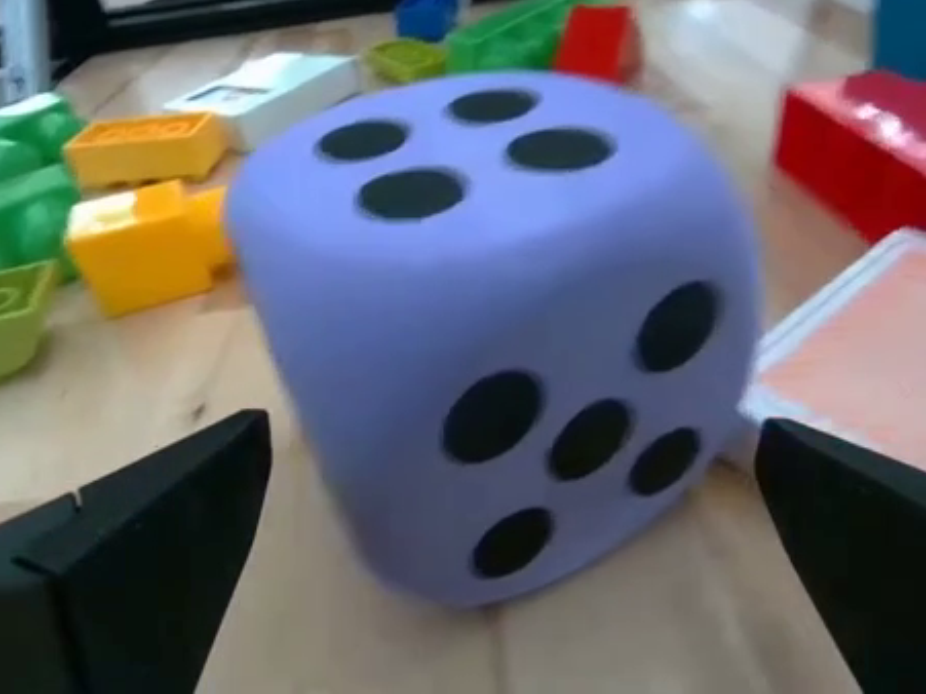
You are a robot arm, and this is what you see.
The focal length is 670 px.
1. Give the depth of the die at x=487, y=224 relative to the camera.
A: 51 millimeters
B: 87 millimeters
B
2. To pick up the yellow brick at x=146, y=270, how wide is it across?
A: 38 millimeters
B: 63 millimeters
A
